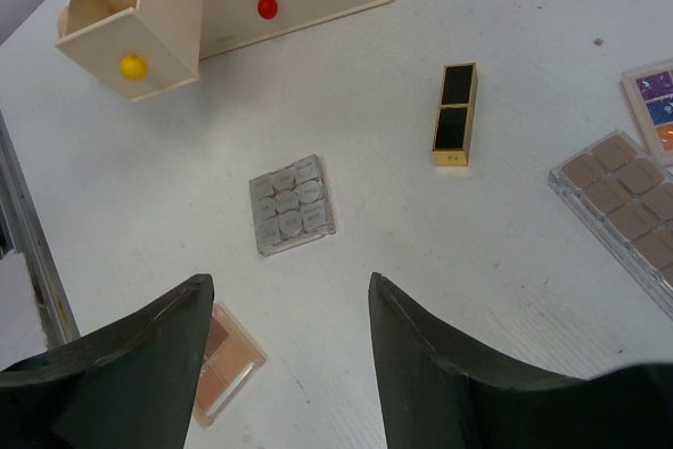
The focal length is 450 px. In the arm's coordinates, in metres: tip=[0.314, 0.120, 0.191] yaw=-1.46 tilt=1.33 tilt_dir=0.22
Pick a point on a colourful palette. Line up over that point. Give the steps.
Colourful palette: at (646, 84)
Where the gripper would land: (398, 362)
Gap right in the image ≈ 0.178 m
Gap up in the image ≈ 0.166 m
Image right, in the arm's axes = (cos(yaw), sin(yaw)) = (cos(-1.46), sin(-1.46)) = (0.111, -0.994)
Image up, in the arm's axes = (-sin(yaw), cos(yaw)) = (0.994, 0.111)
Move = gap right × image right + gap up × image up = 0.178 × (0.111, -0.994) + 0.166 × (0.994, 0.111) = (0.185, -0.159) m
Goal = tip + move = (0.314, 0.120) + (0.185, -0.159) = (0.499, -0.039) m
Distance to move = √(0.185² + (-0.159)²) = 0.244 m
Already lined up (within 0.02 m)? 0.244 ≥ 0.02, so no
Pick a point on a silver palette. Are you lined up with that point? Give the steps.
Silver palette: at (289, 196)
Where the gripper would land: (398, 362)
Gap right in the image ≈ -0.077 m
Gap up in the image ≈ 0.134 m
Image right, in the arm's axes = (cos(yaw), sin(yaw)) = (cos(-1.46), sin(-1.46)) = (0.111, -0.994)
Image up, in the arm's axes = (-sin(yaw), cos(yaw)) = (0.994, 0.111)
Move = gap right × image right + gap up × image up = -0.077 × (0.111, -0.994) + 0.134 × (0.994, 0.111) = (0.125, 0.091) m
Goal = tip + move = (0.314, 0.120) + (0.125, 0.091) = (0.439, 0.211) m
Distance to move = √(0.125² + 0.091²) = 0.155 m
Lined up (within 0.02 m)? 0.155 ≥ 0.02, so no
